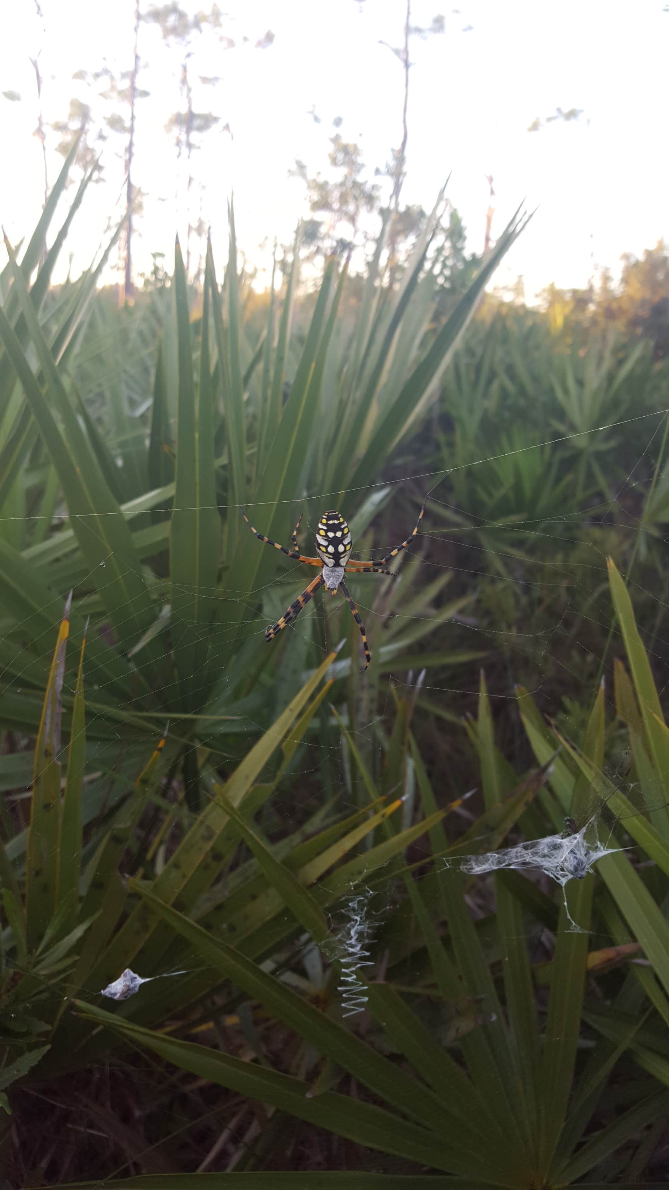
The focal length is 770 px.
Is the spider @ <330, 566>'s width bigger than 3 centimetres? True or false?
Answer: true
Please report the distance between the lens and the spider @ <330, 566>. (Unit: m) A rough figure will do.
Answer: 0.29
